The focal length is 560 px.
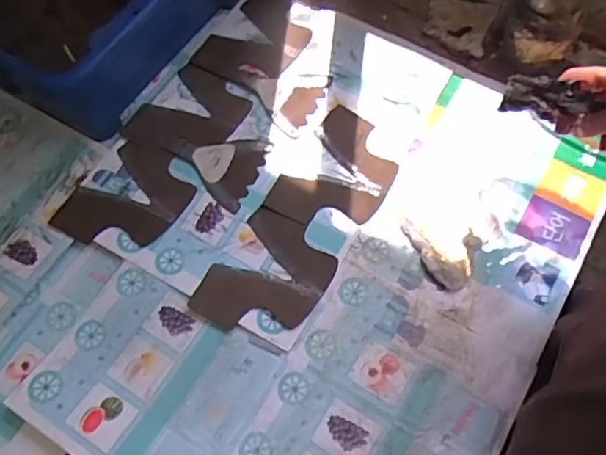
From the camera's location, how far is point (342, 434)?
0.67 m

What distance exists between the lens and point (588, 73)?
55.7cm

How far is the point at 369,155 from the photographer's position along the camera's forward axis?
81.6 cm

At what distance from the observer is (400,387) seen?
68.9cm

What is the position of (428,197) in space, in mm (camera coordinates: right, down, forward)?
(177, -43, 794)

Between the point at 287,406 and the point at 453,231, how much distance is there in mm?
316

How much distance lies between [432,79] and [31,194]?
0.62 m

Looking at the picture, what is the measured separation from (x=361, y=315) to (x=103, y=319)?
33.6 centimetres

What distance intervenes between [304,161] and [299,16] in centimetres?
25.9

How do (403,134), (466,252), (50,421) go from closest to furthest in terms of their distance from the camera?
(50,421) < (466,252) < (403,134)

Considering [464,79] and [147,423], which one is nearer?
[147,423]

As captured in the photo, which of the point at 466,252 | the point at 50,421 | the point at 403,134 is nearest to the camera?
the point at 50,421

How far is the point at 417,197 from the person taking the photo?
0.79 m

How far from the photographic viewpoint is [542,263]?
0.75 metres

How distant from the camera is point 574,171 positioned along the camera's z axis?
2.623 ft

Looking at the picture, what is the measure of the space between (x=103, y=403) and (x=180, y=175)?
12.75 inches

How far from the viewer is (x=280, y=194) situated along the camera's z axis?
804 millimetres

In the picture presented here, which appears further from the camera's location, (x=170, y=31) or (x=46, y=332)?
(x=170, y=31)

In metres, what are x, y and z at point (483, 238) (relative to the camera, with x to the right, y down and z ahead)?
(0.244, 0.014, 0.763)

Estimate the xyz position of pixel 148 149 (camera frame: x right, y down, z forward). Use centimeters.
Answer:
(-22.9, -11.6, 83.7)

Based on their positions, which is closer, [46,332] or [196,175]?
[46,332]

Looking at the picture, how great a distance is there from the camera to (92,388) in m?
0.69

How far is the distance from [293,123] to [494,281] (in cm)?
36.5
